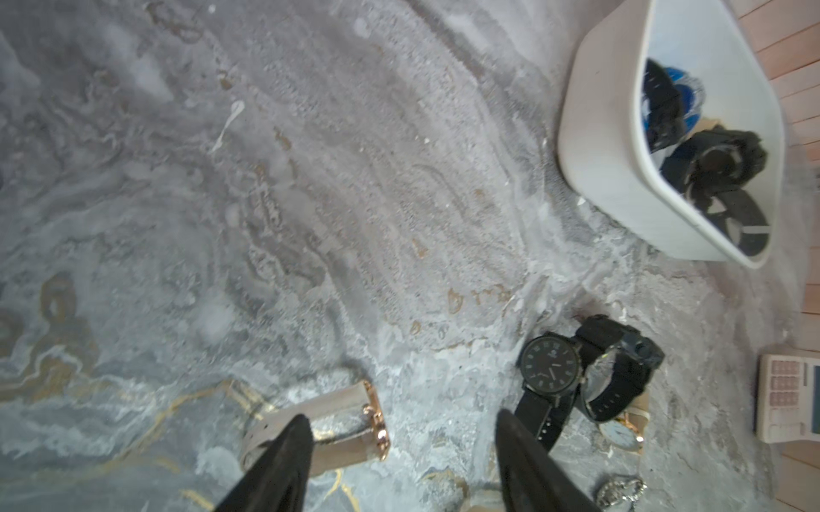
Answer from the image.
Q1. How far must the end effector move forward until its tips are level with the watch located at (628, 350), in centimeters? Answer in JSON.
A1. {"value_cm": 9.7}

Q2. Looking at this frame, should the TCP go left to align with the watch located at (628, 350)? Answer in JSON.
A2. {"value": false}

